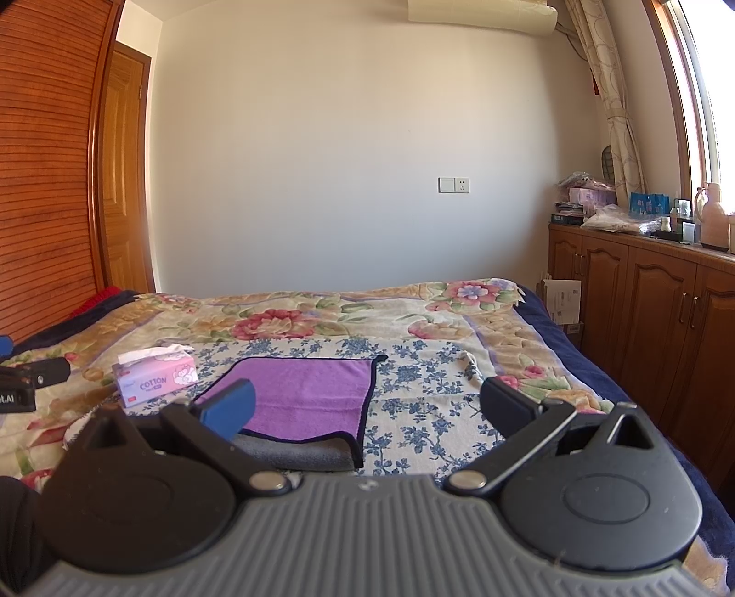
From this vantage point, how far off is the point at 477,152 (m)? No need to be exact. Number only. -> 1.7
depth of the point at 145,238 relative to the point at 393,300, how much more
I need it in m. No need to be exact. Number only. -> 0.7
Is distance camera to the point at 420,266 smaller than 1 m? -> no
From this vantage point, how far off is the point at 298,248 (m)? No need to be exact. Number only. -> 1.9
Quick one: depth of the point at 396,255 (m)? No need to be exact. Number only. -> 1.9
